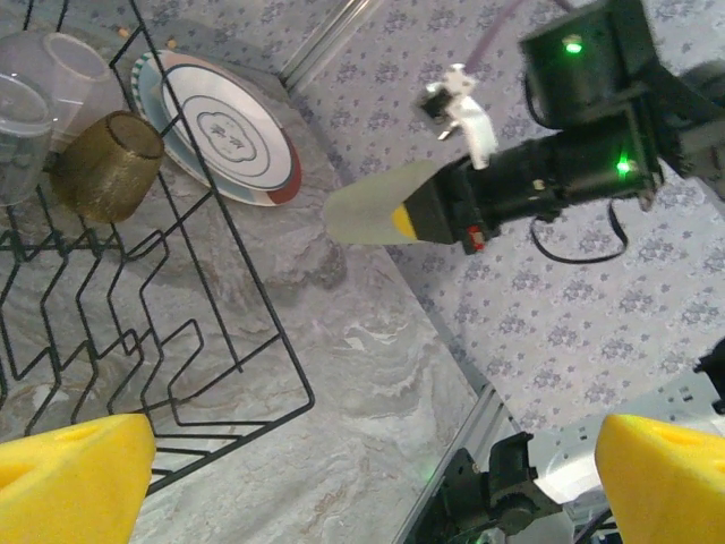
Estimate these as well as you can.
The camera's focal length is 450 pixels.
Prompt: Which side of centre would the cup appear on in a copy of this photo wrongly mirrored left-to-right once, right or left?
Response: Right.

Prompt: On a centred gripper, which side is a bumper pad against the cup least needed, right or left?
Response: Right.

